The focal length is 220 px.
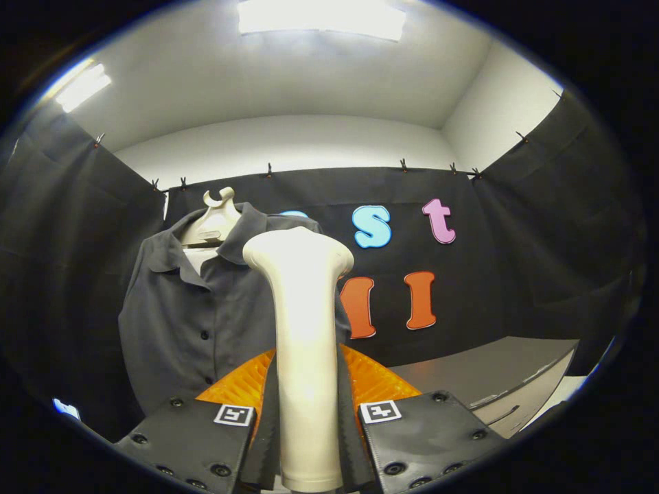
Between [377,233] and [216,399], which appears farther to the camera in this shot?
[377,233]

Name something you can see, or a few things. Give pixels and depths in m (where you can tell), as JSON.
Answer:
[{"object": "grey desk", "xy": [495, 377]}, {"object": "cream hanger", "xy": [213, 223]}, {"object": "cream garment steamer", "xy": [303, 329]}, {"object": "dark grey button-up shirt", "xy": [186, 322], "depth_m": 0.307}]

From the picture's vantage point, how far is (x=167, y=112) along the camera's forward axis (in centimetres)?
159.5

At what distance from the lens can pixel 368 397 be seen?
0.073 metres

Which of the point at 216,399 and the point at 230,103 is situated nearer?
the point at 216,399

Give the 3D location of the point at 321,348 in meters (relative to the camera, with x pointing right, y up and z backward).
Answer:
(-0.003, -0.061, -0.107)

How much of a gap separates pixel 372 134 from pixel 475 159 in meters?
1.112

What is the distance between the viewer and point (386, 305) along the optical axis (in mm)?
1049

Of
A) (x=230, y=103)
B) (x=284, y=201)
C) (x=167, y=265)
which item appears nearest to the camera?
(x=167, y=265)

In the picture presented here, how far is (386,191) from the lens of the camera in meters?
1.264

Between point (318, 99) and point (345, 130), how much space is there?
0.522 m

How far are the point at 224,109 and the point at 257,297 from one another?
2577mm

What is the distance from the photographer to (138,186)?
89.4cm

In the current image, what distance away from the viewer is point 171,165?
1.736 meters

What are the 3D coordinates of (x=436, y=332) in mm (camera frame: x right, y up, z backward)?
(568, -500, -1004)

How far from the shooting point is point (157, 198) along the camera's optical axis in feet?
3.753

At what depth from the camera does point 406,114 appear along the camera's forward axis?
81.59 inches

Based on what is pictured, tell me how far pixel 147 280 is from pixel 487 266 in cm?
153.8
